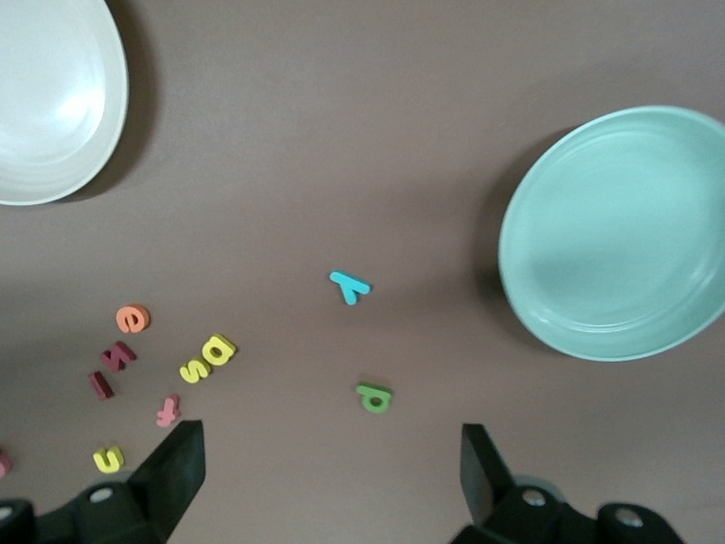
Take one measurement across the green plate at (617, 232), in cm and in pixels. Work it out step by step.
Actual span ≈ 19.8 cm
Edge pixels: (611, 113), (611, 360)
Apparent span = 360 - 113 = 247 px
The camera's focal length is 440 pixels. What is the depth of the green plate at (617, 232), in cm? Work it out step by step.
Depth = focal length · actual span / apparent span = 440 · 19.8 / 247 = 35.3 cm
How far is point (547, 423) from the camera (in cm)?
41.2
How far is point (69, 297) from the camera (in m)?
0.391
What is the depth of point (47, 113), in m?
0.340
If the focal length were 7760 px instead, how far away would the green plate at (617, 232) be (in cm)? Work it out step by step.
Depth = focal length · actual span / apparent span = 7760 · 19.8 / 247 = 622.1 cm
